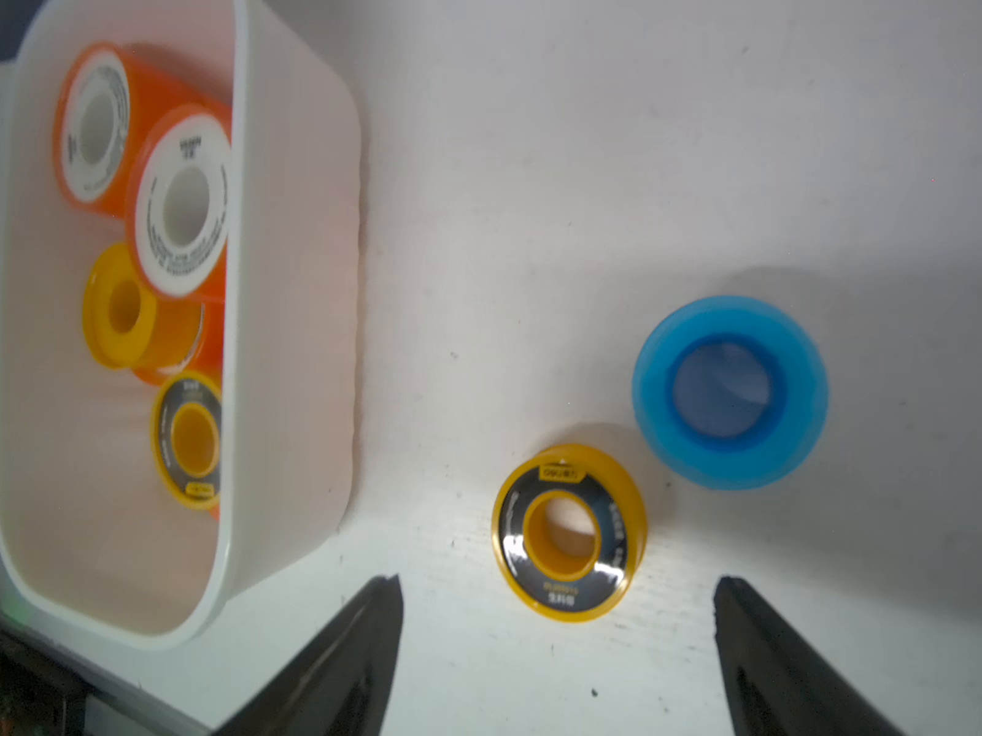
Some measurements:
Gripper aimed at the blue sealing tape spool seen at (731, 376), within 3 centimetres?
A. No B. Yes
-> A. No
What left-right and up-down translation of the end effector aligns it with the orange spool seen at (178, 187), leaving depth alone?
A. 15.3 centimetres right, 7.3 centimetres up B. 15.3 centimetres left, 7.3 centimetres down C. 15.3 centimetres left, 7.3 centimetres up D. 15.3 centimetres right, 7.3 centimetres down
-> C. 15.3 centimetres left, 7.3 centimetres up
Does the direction the gripper faces take it within 2 centimetres of the yellow sealing tape spool seen at (571, 586)?
A. Yes B. No
-> B. No
Would moving the gripper 3 centimetres in its pointing direction leave it still before the blue sealing tape spool seen at (731, 376)?
A. No B. Yes
-> B. Yes
